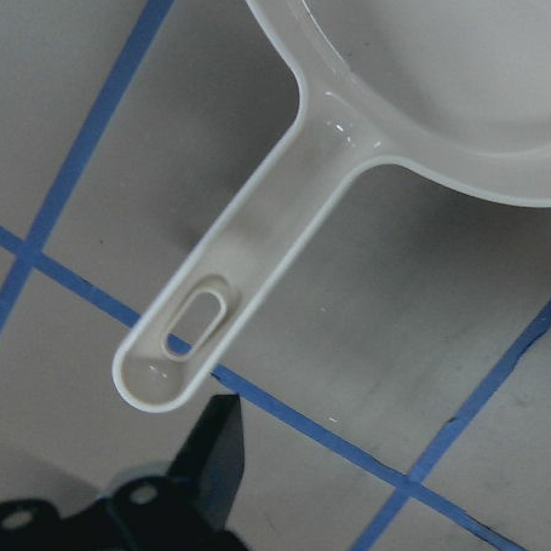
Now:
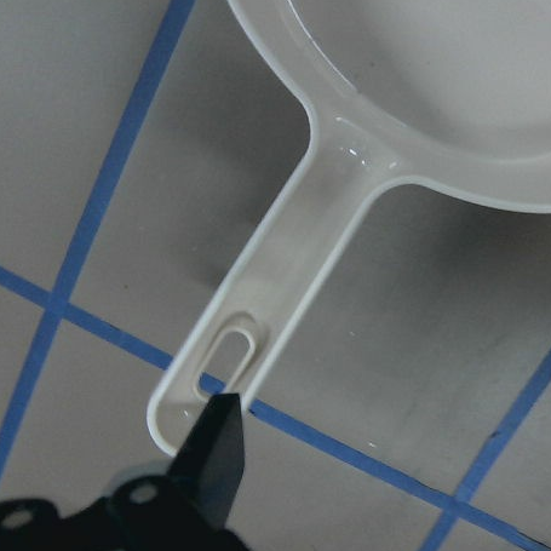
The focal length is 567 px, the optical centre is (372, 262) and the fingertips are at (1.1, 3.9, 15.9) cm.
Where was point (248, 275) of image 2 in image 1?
[225, 239]
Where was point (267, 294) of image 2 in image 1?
[241, 260]
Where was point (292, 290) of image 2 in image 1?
[267, 257]
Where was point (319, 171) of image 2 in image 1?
[304, 142]
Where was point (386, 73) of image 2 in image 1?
[380, 54]
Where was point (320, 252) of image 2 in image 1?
[298, 223]
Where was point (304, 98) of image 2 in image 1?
[297, 69]
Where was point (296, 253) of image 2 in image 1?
[274, 222]
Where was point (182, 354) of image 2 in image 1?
[152, 308]
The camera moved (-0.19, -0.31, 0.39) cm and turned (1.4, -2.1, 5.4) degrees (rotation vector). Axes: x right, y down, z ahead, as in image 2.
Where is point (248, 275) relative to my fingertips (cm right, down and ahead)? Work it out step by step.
Same point in image 1: (225, 239)
Lens distortion: small
Corrected for the turn = (225, 239) rotated by (-1.4, 2.1, -5.4) degrees = (246, 266)
Parallax in y = 266 - 275 = -9 px, too small to triangulate
Depth ≈ 20.0 cm
Right of the camera = (x - centre x) * depth / focal length = (248 - 372) * 20.0 / 567 = -4.4 cm
Down from the camera = (y - centre y) * depth / focal length = (275 - 262) * 20.0 / 567 = 0.5 cm
Offset = (right, down, depth) - fingertips = (-4.4, 0.5, 20.0) - (1.1, 3.9, 15.9) = (-5.5, -3.4, 4.1) cm
Is that point where the fingertips would close? no
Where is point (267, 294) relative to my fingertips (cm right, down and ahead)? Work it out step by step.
Same point in image 1: (241, 260)
Lens distortion: small
Corrected for the turn = (241, 260) rotated by (-1.4, 2.1, -5.4) degrees = (264, 285)
Parallax in y = 285 - 294 = -9 px, too small to triangulate
Depth ≈ 20.5 cm
Right of the camera = (x - centre x) * depth / focal length = (267 - 372) * 20.5 / 567 = -3.8 cm
Down from the camera = (y - centre y) * depth / focal length = (294 - 262) * 20.5 / 567 = 1.2 cm
Offset = (right, down, depth) - fingertips = (-3.8, 1.2, 20.5) - (1.1, 3.9, 15.9) = (-4.9, -2.7, 4.6) cm
Is that point where the fingertips would close? no
